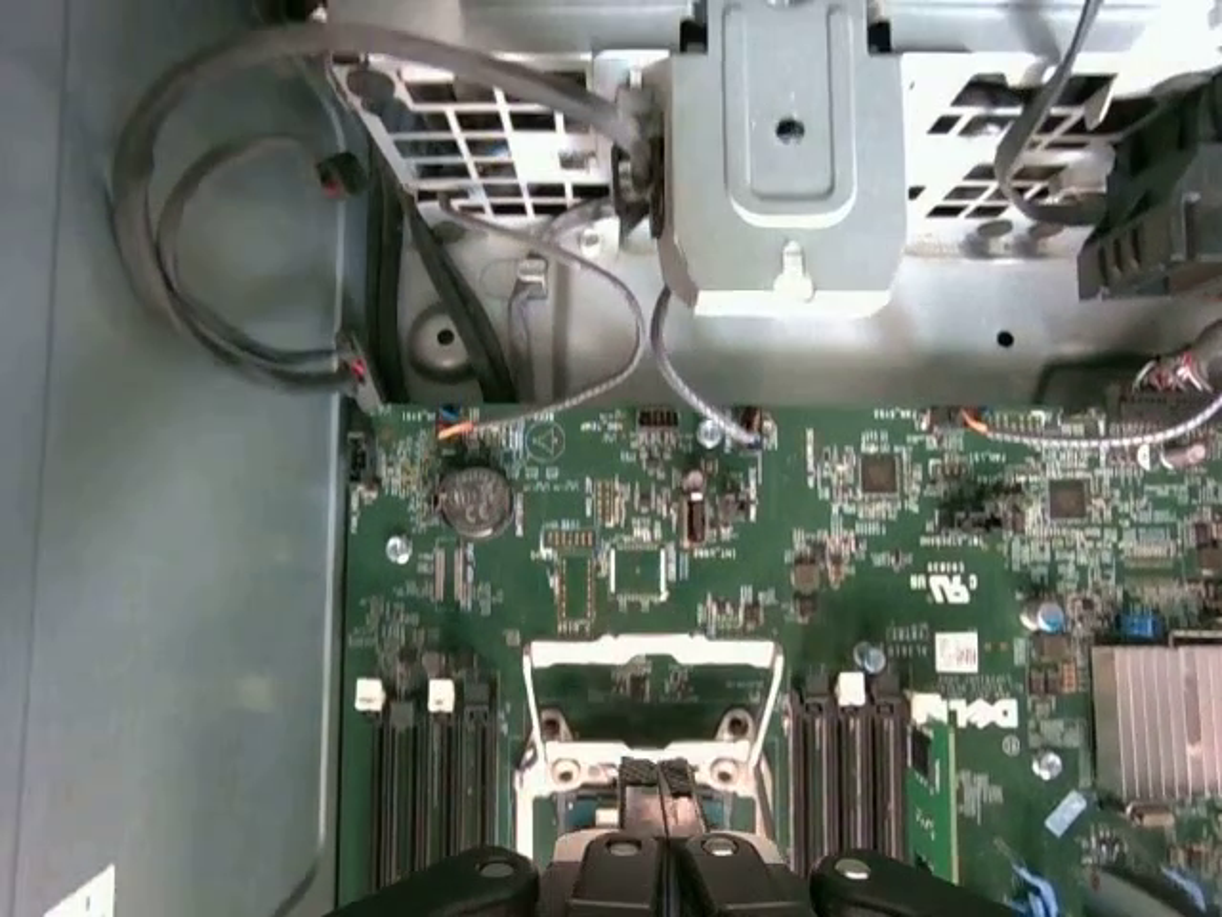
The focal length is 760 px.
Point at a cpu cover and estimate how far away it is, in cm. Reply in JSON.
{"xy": [652, 658], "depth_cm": 22.6}
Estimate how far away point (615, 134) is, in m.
0.158
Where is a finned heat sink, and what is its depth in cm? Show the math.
Position in the image: (1154, 717)
Endpoints: (1157, 646), (1157, 801)
Size in the image = 801 - 646 = 155 px
Physical size: about 4.4 cm
Depth = focal length * physical size / size in the image = 760 * 4.4 / 155 = 21.6 cm
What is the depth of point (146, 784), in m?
0.135
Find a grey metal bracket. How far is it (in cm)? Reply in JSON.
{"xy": [783, 151], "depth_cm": 15.4}
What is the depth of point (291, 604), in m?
0.198
